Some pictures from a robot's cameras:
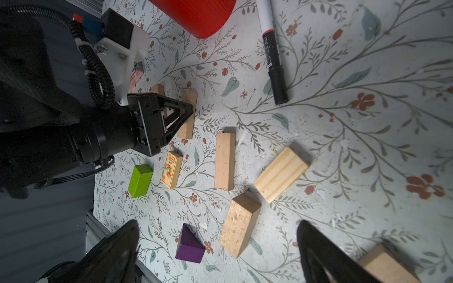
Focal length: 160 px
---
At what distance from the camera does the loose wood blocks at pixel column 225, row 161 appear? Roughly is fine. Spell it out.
Nine inches
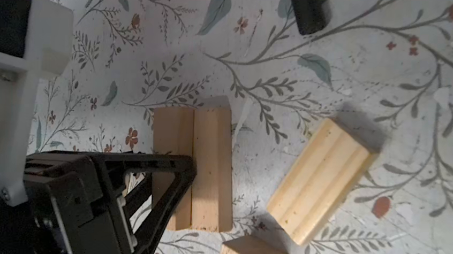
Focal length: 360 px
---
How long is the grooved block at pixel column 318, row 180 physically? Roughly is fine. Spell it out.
Two inches
